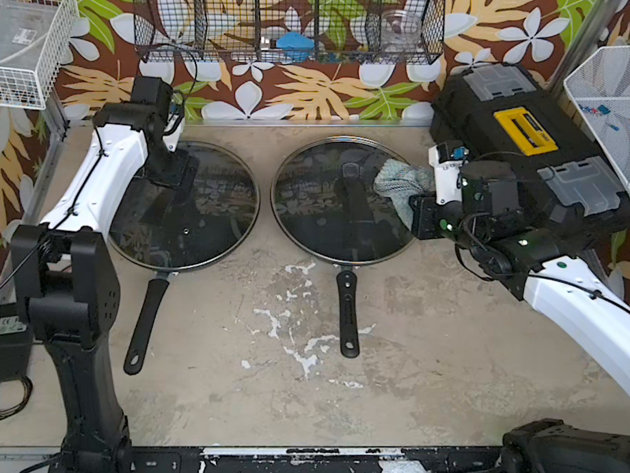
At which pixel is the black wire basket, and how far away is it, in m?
(258, 6), 0.997 m
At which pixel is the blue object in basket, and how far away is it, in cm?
(297, 45), 96.2 cm
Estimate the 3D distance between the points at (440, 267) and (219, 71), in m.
0.641
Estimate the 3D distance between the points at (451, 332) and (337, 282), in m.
0.233
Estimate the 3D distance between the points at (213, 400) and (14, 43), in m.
0.697
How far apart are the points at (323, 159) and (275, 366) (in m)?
0.508
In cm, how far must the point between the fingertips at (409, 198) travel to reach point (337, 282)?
19.4
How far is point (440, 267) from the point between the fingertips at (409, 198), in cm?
22.5
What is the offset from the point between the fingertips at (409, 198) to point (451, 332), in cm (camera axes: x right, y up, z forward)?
9.5, -24.8, 6.8
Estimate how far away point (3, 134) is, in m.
1.034
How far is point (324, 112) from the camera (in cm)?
125.4
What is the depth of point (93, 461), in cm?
64.4
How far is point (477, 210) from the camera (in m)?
0.643
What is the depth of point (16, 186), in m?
1.079
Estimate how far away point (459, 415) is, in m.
0.821
